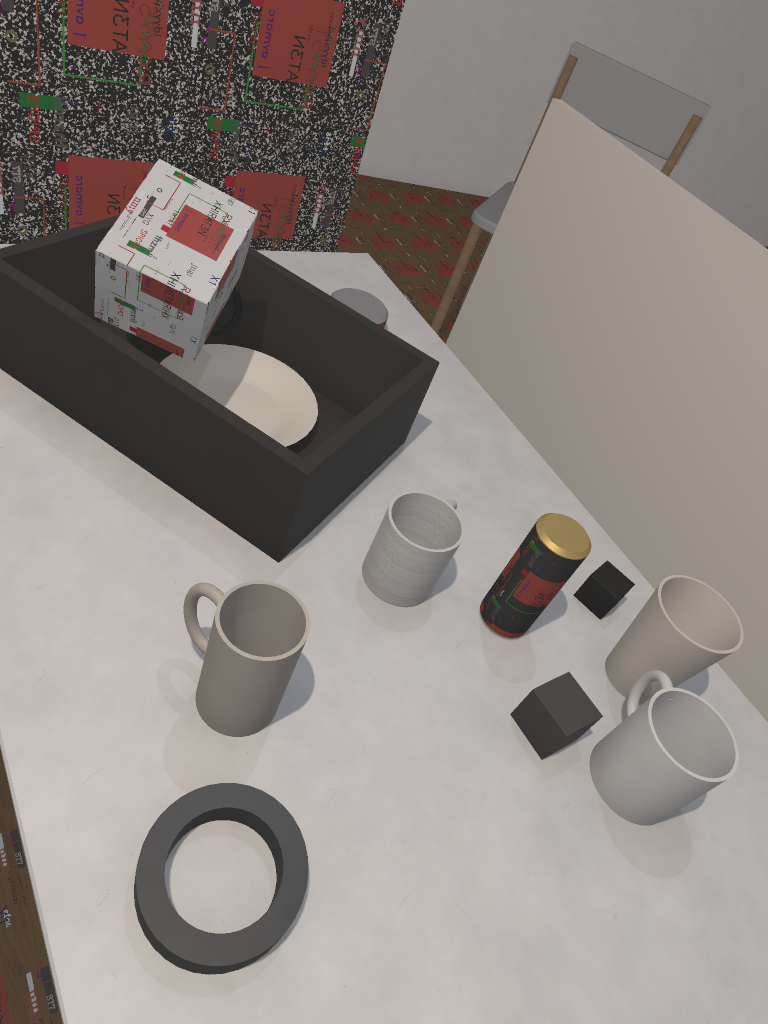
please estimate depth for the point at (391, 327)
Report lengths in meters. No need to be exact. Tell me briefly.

It's roughly 1.02 m from the lens.

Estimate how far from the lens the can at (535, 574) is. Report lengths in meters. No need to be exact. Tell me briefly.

About 0.62 m.

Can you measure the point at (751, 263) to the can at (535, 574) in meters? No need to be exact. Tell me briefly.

I get 0.59 m.

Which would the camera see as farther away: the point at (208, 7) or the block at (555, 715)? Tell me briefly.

The point at (208, 7) is farther.

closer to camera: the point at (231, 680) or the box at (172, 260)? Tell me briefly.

Going with the point at (231, 680).

